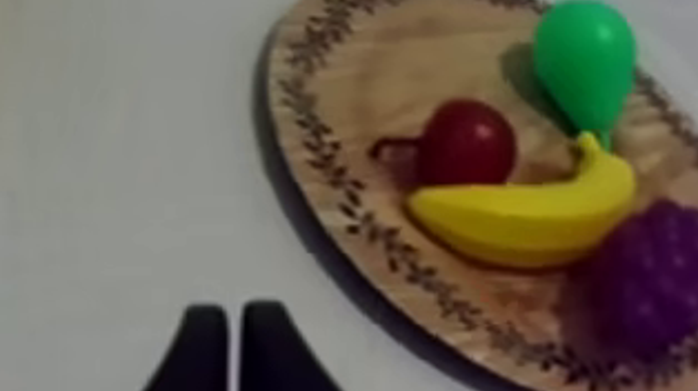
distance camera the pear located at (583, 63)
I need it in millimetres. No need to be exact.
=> 503 millimetres.
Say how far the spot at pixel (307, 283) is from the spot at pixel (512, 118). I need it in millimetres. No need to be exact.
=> 200 millimetres.
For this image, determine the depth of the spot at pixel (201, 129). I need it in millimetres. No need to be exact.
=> 411 millimetres.
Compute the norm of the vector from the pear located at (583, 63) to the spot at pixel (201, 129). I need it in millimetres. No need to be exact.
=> 237 millimetres.
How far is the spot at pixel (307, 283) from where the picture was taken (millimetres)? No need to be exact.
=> 373 millimetres.
